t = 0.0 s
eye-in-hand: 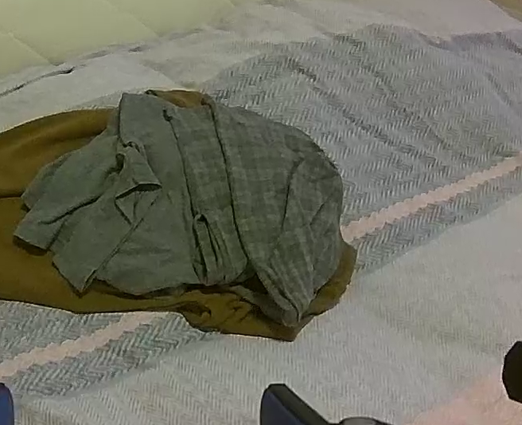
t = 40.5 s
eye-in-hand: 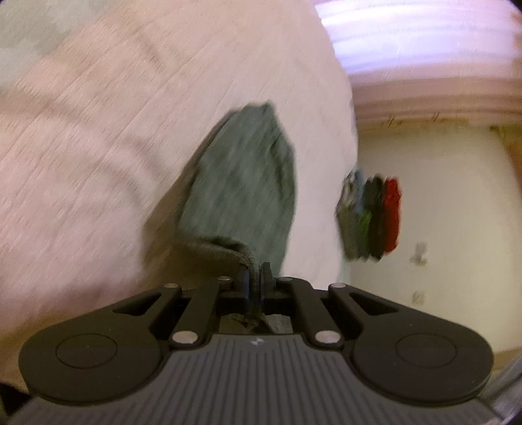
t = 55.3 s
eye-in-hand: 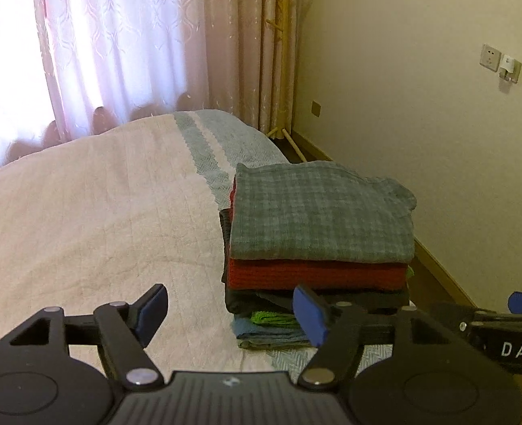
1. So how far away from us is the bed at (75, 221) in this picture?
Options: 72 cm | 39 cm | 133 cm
72 cm
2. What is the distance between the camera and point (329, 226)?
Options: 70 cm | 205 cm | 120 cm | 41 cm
41 cm
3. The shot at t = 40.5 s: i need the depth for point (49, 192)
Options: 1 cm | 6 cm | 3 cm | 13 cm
13 cm
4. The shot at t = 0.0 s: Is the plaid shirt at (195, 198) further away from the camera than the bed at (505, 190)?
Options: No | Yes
No
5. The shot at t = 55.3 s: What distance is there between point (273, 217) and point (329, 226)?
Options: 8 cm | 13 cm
8 cm
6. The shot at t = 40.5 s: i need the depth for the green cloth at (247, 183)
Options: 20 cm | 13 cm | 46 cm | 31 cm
31 cm
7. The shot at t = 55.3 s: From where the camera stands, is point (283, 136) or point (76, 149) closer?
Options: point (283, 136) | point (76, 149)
point (76, 149)
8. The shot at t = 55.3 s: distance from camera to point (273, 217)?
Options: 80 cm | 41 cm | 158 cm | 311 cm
41 cm
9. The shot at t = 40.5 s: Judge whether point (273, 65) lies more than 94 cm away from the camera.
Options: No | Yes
No
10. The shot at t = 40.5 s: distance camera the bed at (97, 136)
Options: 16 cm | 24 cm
16 cm
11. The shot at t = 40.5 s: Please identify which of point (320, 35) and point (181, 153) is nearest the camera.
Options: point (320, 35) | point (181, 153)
point (181, 153)
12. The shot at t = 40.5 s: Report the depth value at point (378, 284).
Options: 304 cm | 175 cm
175 cm
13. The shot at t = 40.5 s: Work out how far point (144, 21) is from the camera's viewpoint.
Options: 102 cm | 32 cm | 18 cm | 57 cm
18 cm
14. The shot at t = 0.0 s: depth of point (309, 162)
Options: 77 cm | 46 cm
77 cm
